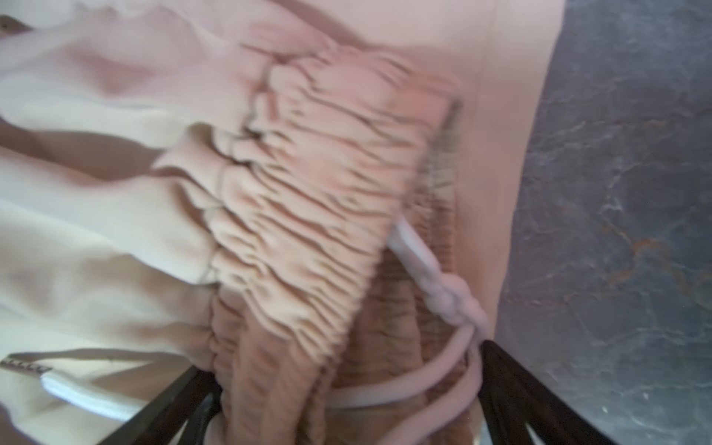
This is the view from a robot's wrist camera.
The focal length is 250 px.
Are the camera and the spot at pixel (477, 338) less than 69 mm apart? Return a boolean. False
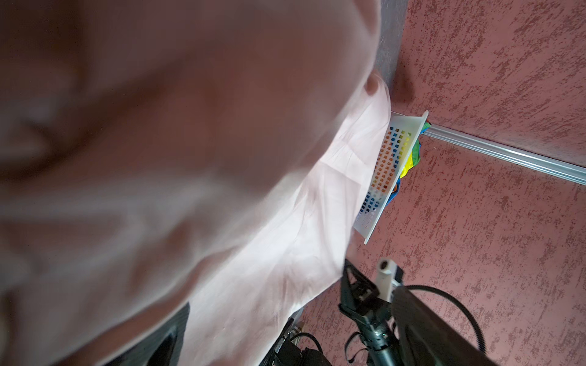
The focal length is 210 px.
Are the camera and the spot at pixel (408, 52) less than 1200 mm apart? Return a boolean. True
